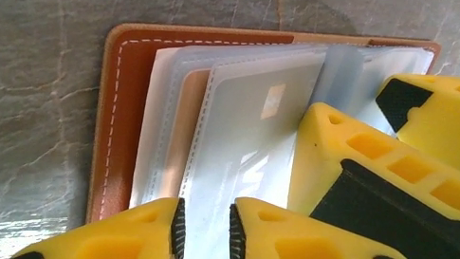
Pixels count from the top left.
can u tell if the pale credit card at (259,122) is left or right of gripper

From what I can see, right.

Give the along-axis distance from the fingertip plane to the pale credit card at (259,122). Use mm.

Roughly 29 millimetres ahead of the tips.

